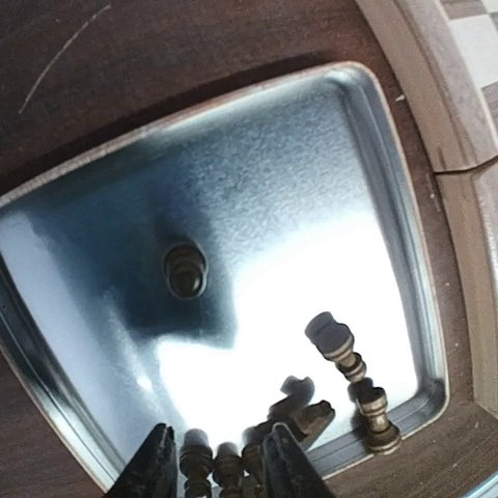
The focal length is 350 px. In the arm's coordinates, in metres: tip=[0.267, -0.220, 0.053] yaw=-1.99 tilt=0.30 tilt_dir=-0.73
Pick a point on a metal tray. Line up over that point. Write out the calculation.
Metal tray: pixel (282, 175)
Going straight down, the gripper lands at: (210, 374)
Offset right in the picture ≈ 0.026 m
Offset up in the picture ≈ 0.079 m
Picture right, in the arm's axes = (cos(yaw), sin(yaw)) = (cos(-1.99), sin(-1.99)) = (-0.407, -0.913)
Picture up, in the arm's axes = (-sin(yaw), cos(yaw)) = (0.913, -0.407)
Move = offset right × picture right + offset up × picture up = 0.026 × (-0.407, -0.913) + 0.079 × (0.913, -0.407) = (0.062, -0.056) m
Goal = tip + move = (0.267, -0.220) + (0.062, -0.056) = (0.329, -0.276) m
Distance to move = √(0.062² + (-0.056)²) = 0.084 m
Lined up before the move (within 0.02 m)? 0.084 ≥ 0.02, so no
